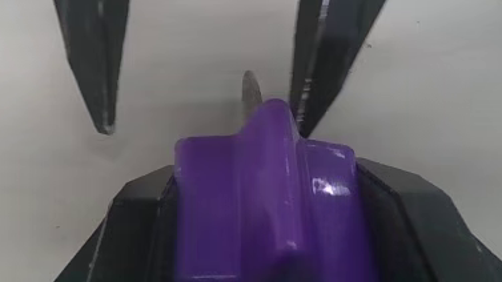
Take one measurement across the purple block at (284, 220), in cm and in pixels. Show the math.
True span ≈ 2.9 cm
Edges: (178, 222), (364, 219)
Span in pixels = √((364 - 178)² + (222 - 219)²) = 186 px
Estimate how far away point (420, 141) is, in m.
0.126
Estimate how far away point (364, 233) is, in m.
0.081
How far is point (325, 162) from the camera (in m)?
0.088
